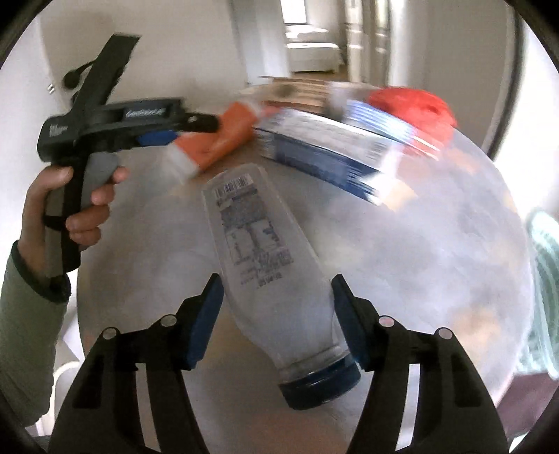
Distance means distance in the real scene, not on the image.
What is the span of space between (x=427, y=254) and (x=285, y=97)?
0.754 feet

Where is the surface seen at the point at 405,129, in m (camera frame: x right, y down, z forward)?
(0.108, -0.083, 0.146)

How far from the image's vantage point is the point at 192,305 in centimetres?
8.7

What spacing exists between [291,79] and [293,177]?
151 mm

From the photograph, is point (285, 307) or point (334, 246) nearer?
point (285, 307)

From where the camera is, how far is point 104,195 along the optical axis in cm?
14.5

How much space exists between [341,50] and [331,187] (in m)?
4.074

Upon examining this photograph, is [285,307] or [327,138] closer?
[285,307]

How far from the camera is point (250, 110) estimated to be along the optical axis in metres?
0.220

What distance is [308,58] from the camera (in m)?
2.575

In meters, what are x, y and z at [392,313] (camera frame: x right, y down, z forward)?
(0.073, 0.055, 0.116)

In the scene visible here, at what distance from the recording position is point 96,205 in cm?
14.3

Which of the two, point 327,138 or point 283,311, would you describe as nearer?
point 283,311

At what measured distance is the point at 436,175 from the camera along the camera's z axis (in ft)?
0.572

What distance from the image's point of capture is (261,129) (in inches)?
7.44

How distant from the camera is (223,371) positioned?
0.109 m

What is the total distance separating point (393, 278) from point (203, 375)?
0.142m

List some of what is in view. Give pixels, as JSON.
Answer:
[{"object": "clear plastic bottle", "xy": [269, 258]}]
